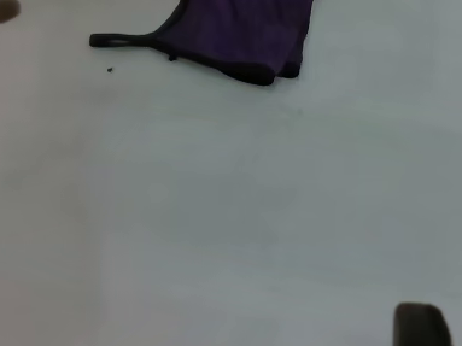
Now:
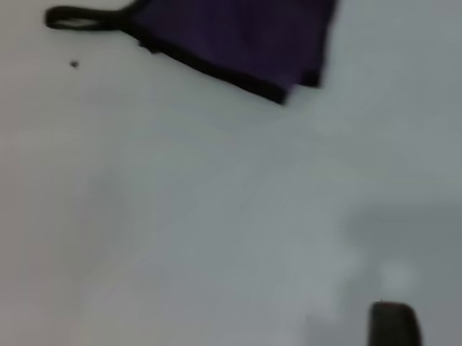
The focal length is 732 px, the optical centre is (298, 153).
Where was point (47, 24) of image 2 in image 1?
[90, 45]
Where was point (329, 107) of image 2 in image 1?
[308, 91]
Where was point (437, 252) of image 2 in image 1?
[400, 182]
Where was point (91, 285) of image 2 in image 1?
[119, 217]
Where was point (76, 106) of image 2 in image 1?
[111, 96]
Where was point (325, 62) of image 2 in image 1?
[303, 61]
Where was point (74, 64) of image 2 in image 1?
[110, 70]
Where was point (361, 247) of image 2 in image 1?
[340, 182]
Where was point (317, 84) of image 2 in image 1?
[298, 75]
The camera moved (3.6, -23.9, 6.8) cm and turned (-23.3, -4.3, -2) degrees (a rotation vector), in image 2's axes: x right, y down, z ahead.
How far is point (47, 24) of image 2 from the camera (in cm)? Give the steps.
Same point in image 1: (90, 45)
Lens distortion: small
With the camera's turn undone = (90, 45) rotated by (23.3, 4.3, 2) degrees = (130, -301)
Parallax in y = -301 − 24 = -325 px
Pixels from centre = -301 − 153 = -454 px
Depth = (focal length × move down − pixels from centre × move ahead) ÷ parallax = (732 × (-23.9) − (-454) × 6.8) ÷ (-325) = (-17494.8 − (-3087.2)) ÷ (-325) = -14407.6 ÷ (-325) = 44.3 cm
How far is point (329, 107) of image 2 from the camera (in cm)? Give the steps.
Same point in image 1: (308, 91)
Lens distortion: small
With the camera's turn undone = (308, 91) rotated by (23.3, 4.3, 2) degrees = (377, -238)
Parallax in y = -238 − 107 = -345 px
Pixels from centre = -238 − 153 = -391 px
Depth = (focal length × move down − pixels from centre × move ahead) ÷ parallax = (732 × (-23.9) − (-391) × 6.8) ÷ (-345) = (-17494.8 − (-2658.8)) ÷ (-345) = -14836 ÷ (-345) = 43.0 cm
